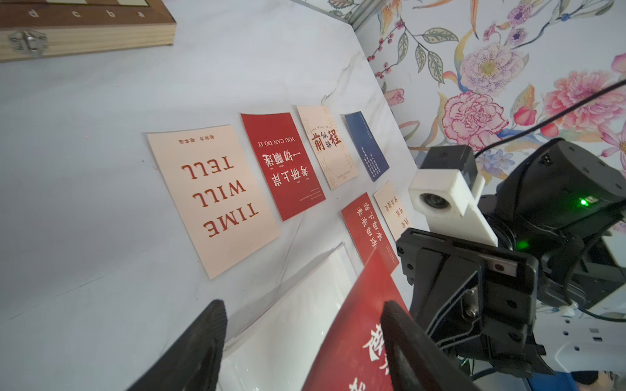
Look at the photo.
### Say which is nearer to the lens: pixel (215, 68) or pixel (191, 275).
pixel (191, 275)

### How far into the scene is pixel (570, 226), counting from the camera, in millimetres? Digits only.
180

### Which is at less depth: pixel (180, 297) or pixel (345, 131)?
pixel (180, 297)

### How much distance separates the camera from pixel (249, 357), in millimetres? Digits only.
202

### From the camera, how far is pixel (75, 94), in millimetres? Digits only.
187

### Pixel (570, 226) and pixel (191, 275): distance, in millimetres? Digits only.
327

